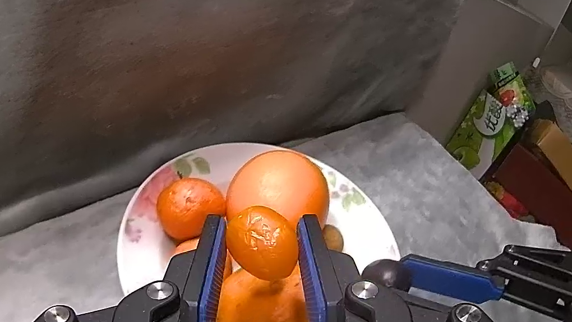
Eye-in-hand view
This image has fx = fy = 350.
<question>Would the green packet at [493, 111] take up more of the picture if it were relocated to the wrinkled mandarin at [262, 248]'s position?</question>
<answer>yes</answer>
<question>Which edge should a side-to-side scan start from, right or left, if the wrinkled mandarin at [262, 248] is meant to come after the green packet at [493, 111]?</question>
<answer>right</answer>
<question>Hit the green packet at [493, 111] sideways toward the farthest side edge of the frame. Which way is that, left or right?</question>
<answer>left</answer>
